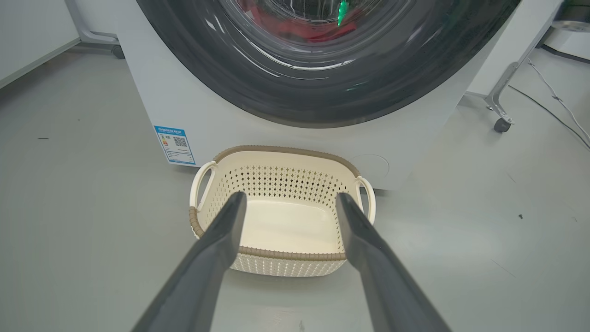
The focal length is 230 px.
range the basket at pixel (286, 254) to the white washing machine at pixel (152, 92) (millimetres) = 339
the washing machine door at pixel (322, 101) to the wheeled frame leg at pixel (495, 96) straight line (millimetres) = 925
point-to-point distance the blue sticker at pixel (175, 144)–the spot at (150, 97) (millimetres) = 103
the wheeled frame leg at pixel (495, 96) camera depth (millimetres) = 859
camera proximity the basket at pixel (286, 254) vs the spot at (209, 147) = basket at pixel (286, 254)
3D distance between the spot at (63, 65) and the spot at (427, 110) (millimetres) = 1163
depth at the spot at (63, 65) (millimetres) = 774
